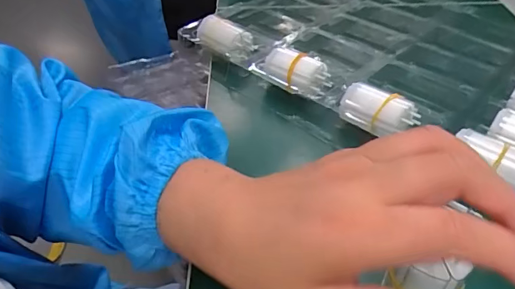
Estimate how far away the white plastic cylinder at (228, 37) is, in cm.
46.9
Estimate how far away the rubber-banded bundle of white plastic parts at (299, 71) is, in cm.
42.2
